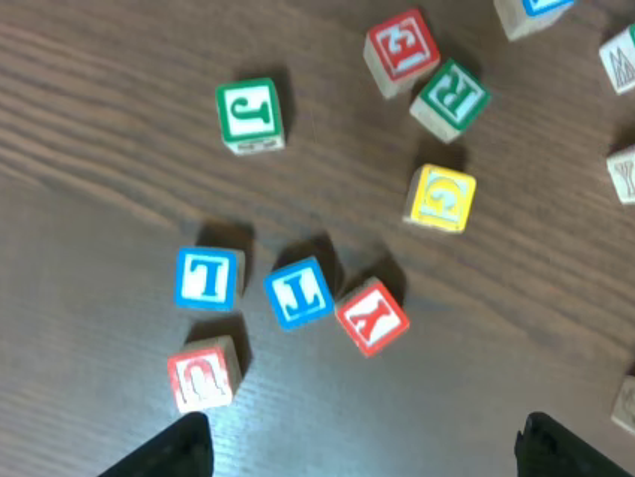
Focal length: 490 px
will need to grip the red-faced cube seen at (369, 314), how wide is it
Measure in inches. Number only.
1.2
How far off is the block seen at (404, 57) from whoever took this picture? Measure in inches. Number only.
9.9
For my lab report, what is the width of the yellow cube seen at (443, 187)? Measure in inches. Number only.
1.3
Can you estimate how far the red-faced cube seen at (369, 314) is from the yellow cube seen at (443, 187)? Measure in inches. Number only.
3.1
